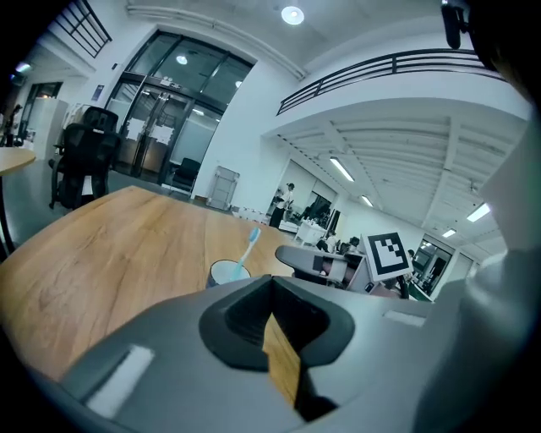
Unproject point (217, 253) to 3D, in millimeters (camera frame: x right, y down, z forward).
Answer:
(-171, 130, 392)

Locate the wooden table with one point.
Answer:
[127,245]

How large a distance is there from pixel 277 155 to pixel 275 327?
13.526ft

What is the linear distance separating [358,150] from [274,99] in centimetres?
285.4

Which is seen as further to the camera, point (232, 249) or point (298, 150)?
point (298, 150)

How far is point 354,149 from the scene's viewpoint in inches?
90.86

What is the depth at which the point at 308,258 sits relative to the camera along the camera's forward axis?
0.17 metres

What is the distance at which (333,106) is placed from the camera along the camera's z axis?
4.295ft

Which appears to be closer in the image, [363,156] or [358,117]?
[358,117]

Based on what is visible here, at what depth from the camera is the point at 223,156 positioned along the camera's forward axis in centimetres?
319.1

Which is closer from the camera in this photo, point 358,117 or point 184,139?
point 358,117

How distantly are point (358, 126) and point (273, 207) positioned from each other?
11.074ft

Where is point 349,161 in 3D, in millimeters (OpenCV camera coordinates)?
(2084, -1383, 2881)

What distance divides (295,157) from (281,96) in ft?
6.64

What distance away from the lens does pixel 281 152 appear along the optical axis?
3.78m

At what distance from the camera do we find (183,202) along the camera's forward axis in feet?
2.11

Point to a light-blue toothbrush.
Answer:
[248,250]

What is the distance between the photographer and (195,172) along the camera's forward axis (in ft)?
10.05

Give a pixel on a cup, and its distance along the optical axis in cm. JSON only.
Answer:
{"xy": [225, 272], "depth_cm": 20.5}

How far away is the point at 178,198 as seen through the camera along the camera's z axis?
111.18 inches
